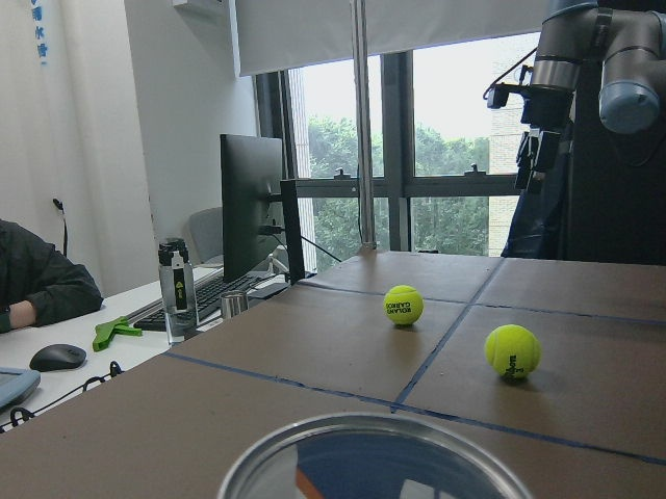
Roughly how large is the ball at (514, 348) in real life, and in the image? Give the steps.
Real size ~ 6.6 cm
Endpoints: (494, 369), (531, 332)
Apparent size = sqrt((531 - 494)**2 + (369 - 332)**2) = 52 px
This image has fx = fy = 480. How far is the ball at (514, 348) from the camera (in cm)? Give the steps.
Distance = focal length * real size / apparent size = 480 * 6.6 / 52 = 60.9 cm
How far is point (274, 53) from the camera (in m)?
2.75
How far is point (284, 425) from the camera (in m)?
0.55
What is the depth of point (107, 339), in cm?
107.8
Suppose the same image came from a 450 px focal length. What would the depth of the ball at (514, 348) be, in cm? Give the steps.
Distance = focal length * real size / apparent size = 450 * 6.6 / 52 = 57.1 cm
